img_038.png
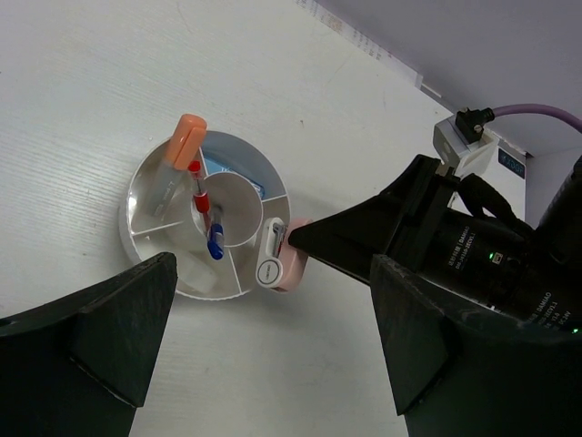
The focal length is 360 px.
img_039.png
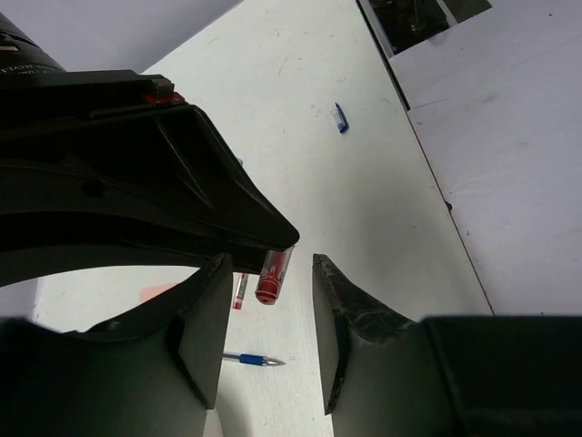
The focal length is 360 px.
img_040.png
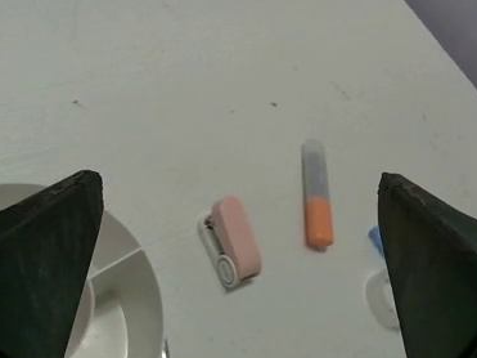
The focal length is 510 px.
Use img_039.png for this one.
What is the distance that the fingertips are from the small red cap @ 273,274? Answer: 0.3 in
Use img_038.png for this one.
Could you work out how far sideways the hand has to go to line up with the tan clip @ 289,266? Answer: 0.4 in right
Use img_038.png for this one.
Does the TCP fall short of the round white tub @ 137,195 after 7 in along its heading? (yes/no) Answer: no
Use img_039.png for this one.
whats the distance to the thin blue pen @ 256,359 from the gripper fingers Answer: 11.4 in
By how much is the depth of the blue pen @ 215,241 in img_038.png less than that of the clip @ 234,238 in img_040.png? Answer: 5.2 in
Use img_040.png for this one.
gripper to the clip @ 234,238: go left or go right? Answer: left
